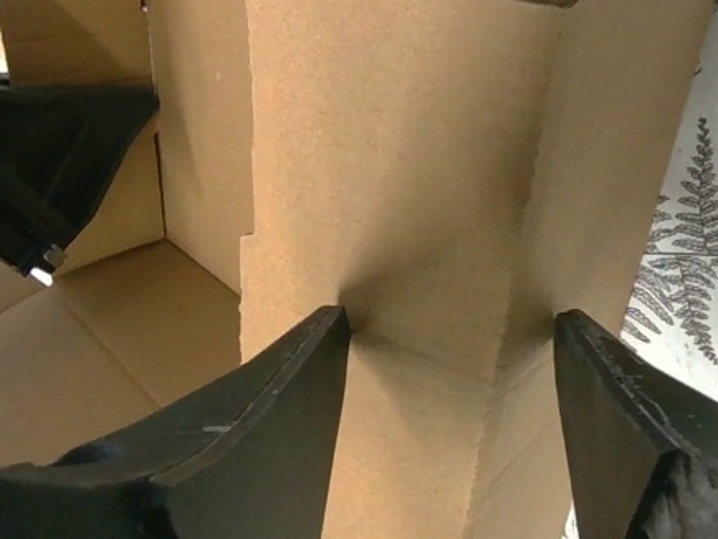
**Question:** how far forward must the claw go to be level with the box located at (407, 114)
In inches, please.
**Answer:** 0.7

